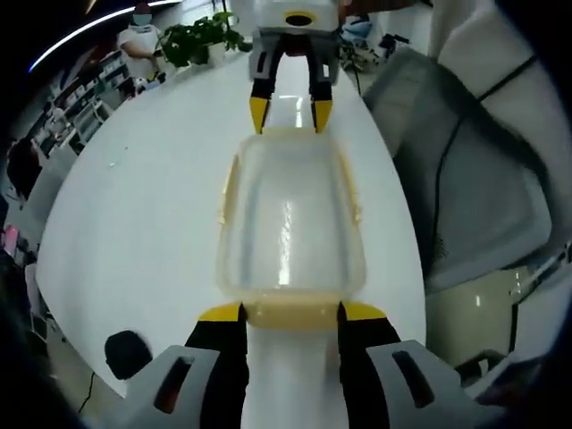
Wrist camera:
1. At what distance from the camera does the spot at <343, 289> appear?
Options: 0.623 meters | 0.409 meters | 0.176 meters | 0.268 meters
0.176 meters
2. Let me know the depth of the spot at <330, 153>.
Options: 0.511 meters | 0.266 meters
0.266 meters
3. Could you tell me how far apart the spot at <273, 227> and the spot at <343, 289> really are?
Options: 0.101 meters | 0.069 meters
0.101 meters
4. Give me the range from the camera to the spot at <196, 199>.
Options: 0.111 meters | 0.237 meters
0.237 meters
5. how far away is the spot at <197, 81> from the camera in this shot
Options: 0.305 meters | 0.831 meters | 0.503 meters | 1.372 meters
0.503 meters
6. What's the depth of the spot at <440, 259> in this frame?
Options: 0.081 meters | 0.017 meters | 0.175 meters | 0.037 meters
0.175 meters
